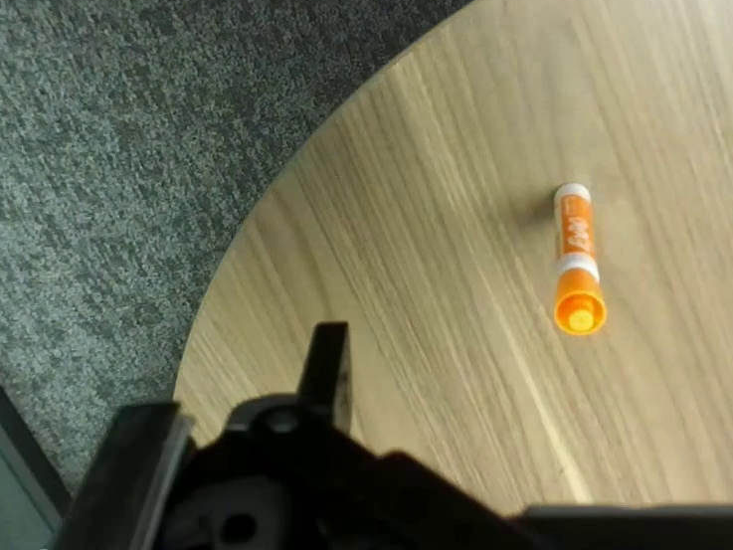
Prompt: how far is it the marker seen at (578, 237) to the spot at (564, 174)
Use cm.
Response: ~6.1 cm

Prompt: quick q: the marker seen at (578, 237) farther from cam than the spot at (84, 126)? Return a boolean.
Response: false

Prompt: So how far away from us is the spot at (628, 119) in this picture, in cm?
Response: Estimated at 34.5 cm.

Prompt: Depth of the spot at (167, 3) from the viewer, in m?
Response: Somewhere near 1.171 m.

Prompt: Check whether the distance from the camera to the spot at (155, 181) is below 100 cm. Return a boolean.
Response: false

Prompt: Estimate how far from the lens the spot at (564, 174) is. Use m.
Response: Roughly 0.366 m from the viewpoint.

